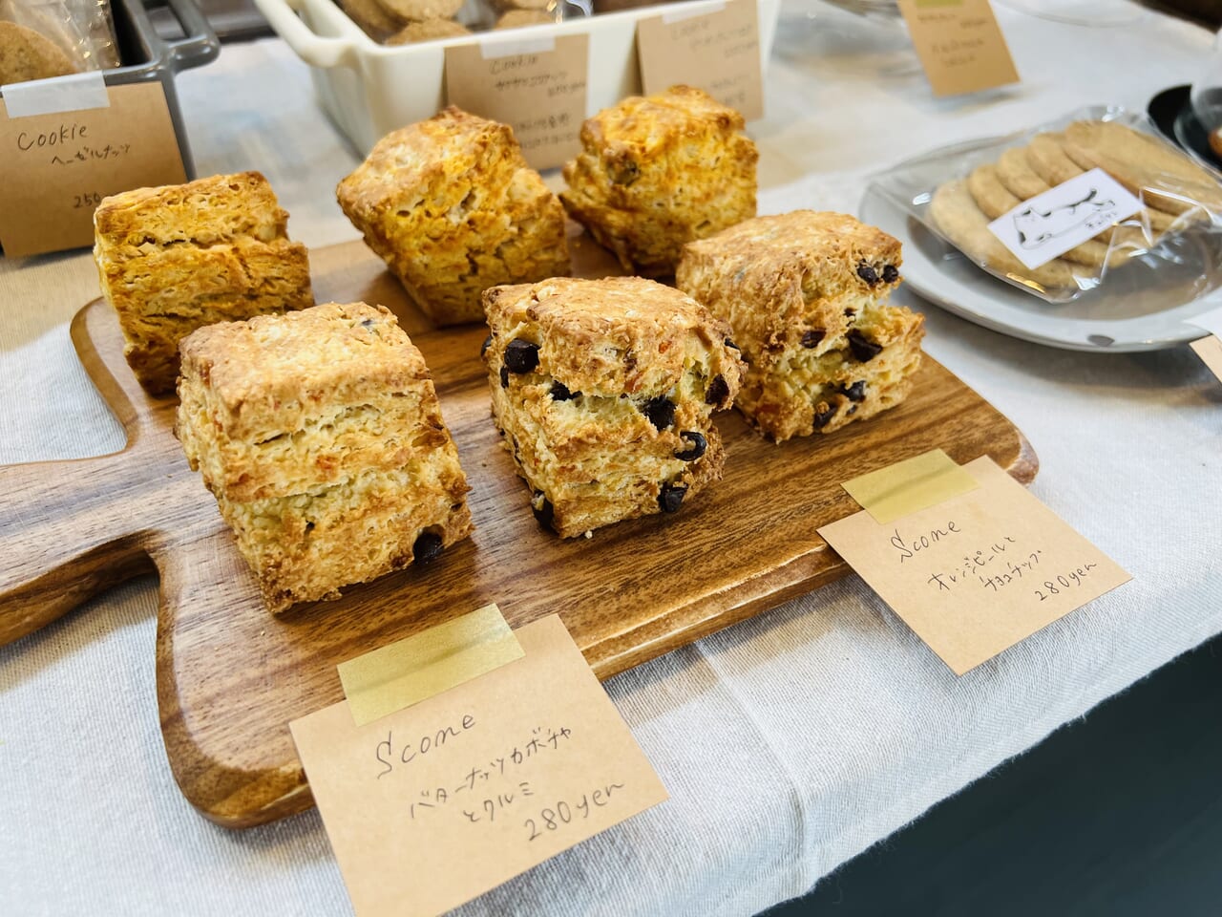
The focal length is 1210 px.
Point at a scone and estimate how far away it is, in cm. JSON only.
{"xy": [322, 446], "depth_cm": 30.1}
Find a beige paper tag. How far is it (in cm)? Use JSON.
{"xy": [976, 566], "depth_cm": 34.0}
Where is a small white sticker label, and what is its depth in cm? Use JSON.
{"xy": [1063, 217], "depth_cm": 44.4}
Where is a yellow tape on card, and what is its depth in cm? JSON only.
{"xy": [428, 663], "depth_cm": 30.4}
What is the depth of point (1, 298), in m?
0.430
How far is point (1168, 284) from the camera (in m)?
0.448
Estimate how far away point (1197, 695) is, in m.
0.403
